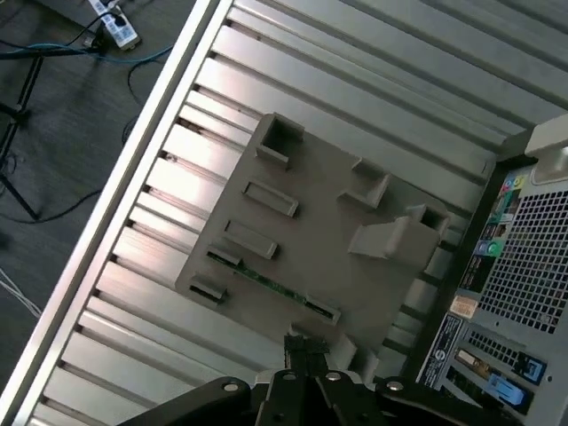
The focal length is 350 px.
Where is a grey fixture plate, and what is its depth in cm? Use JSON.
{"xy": [328, 231], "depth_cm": 36.3}
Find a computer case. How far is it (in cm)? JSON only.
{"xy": [524, 267], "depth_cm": 27.9}
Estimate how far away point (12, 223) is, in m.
1.178
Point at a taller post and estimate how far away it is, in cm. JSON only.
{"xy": [390, 234], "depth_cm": 23.4}
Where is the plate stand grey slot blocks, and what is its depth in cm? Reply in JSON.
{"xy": [271, 200], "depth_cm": 35.3}
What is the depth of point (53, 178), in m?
1.185
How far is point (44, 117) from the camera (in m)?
1.186
